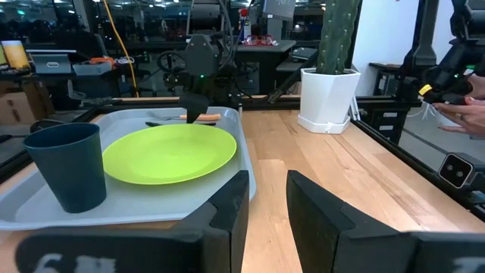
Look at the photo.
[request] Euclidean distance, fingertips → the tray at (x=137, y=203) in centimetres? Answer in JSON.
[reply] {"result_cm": 30.0}
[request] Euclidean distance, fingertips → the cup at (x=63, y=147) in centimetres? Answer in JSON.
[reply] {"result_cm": 28.0}
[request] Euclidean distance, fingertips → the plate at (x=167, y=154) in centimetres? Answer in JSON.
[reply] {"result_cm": 40.3}
